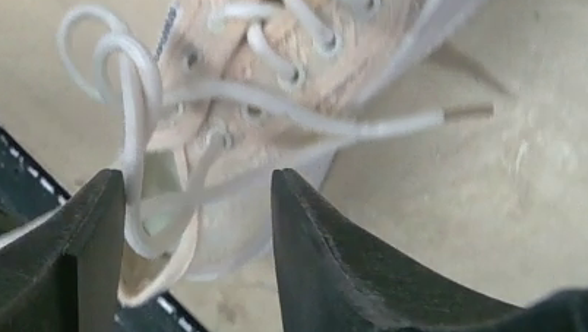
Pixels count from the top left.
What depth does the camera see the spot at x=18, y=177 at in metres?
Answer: Approximately 0.414m
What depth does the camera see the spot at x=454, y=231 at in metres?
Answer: Approximately 0.255m
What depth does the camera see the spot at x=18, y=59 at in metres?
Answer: Approximately 0.370m
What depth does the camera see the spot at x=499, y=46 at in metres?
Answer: Approximately 0.219m
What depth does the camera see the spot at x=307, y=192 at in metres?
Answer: Approximately 0.126m
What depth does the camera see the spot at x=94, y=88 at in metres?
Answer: Approximately 0.335m
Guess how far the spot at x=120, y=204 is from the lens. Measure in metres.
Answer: Approximately 0.132m
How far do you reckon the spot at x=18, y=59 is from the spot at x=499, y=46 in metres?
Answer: Approximately 0.282m
